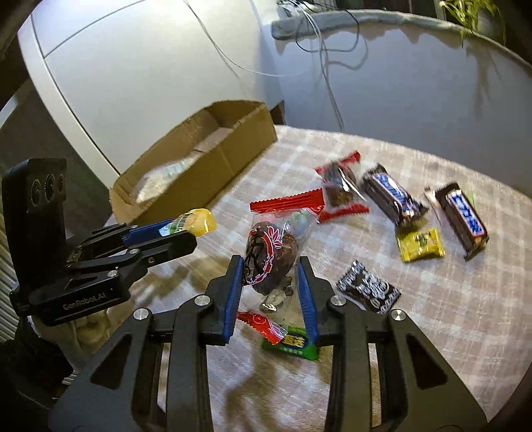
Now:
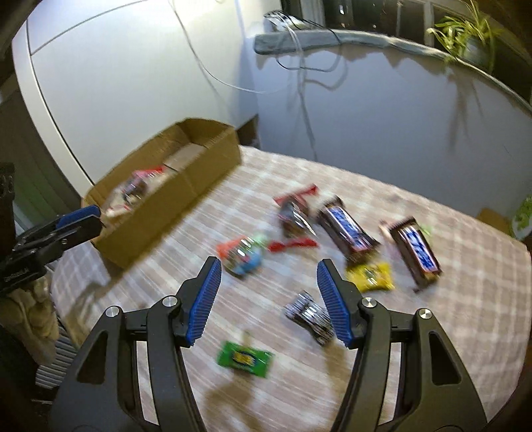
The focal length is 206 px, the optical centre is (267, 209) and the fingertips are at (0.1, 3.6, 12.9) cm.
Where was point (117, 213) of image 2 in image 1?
[146, 197]
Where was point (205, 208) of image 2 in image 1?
[242, 185]
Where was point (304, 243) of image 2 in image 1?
[354, 210]
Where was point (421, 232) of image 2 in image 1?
[466, 197]
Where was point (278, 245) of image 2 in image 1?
[325, 215]
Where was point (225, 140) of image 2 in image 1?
[259, 115]
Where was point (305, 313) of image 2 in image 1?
[360, 285]
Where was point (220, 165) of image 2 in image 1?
[256, 144]
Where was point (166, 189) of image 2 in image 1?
[198, 169]
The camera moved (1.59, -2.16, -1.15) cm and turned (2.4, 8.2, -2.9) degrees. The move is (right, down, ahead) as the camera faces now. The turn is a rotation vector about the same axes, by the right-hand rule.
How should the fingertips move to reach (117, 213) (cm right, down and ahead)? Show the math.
Match in image 1: (146, 197)
Lens distortion: too large to triangulate
Depth by eye ≈ 23.8 cm
Right of the camera ≈ -21.6 cm
Down from the camera ≈ 0.5 cm
From the fingertips = (right, down, depth) − fingertips = (-21.6, 0.5, 23.8) − (0.1, 3.6, 12.9) = (-21.7, -3.1, 10.9) cm
Between the fingers? no
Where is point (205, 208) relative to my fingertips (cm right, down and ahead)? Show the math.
Match in image 1: (242, 185)
Lens distortion: small
With the camera's turn undone = (242, 185) rotated by (-2.4, -8.2, 2.9) degrees = (213, 191)
Parallax in y = 191 − 208 = -17 px
Pixels from centre = 191 − 209 = -18 px
Depth = (focal length × move down − pixels from centre × move ahead) / parallax = (206 × (-2.16) − (-18) × (-1.15)) / (-17) = (-444.96 − 20.7) / (-17) = -465.66 / (-17) = 27.4 cm
Right of the camera ≈ -8.5 cm
Down from the camera ≈ -0.1 cm
From the fingertips = (right, down, depth) − fingertips = (-8.5, -0.1, 27.4) − (0.1, 3.6, 12.9) = (-8.6, -3.7, 14.5) cm
Between the fingers? no
